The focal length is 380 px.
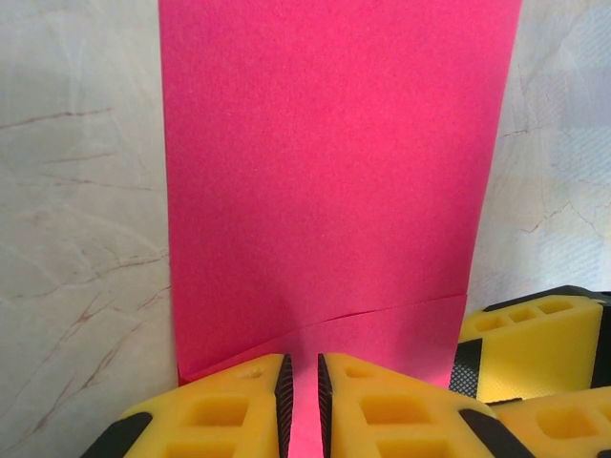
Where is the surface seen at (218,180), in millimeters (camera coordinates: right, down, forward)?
(-16, -10, 73)

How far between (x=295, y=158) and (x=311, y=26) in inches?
1.13

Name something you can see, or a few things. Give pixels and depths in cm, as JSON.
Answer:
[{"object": "pale marble-patterned worktop", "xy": [76, 239], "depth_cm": 6.0}]

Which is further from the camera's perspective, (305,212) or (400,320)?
(400,320)

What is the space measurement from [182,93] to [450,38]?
88 millimetres

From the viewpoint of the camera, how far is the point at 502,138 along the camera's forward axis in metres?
0.145

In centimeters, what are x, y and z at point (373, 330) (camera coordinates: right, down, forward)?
(2.2, 3.0, 11.2)

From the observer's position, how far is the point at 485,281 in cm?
16.0

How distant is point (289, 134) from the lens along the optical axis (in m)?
0.082

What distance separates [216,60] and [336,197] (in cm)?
4.2

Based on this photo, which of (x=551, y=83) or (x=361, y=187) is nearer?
(x=361, y=187)

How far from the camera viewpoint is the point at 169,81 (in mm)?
64

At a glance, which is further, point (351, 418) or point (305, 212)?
point (305, 212)

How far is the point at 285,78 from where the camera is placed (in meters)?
0.079

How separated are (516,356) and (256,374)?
0.331ft

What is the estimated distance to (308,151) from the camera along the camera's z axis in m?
0.086

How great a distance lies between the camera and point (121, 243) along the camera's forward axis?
6.4cm

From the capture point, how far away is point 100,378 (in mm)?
66
